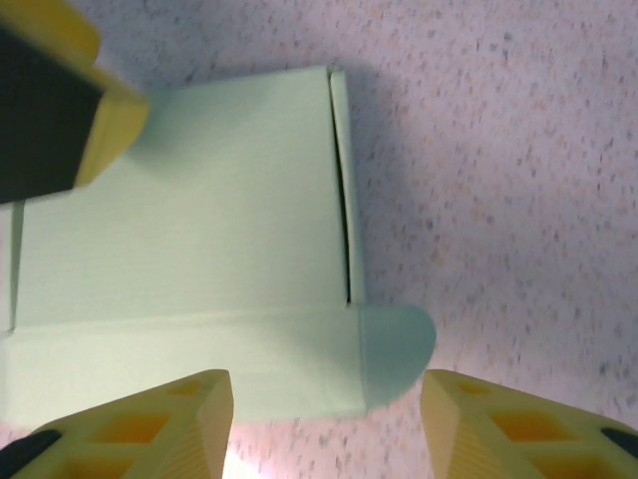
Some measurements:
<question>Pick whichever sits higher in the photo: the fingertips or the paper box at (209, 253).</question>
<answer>The paper box at (209, 253) is higher in the photo.</answer>
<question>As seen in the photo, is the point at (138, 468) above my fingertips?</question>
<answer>No.</answer>
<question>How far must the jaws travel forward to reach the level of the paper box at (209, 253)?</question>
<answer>70 millimeters in the pointing direction.</answer>
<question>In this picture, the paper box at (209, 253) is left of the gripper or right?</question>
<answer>Looks like left.</answer>
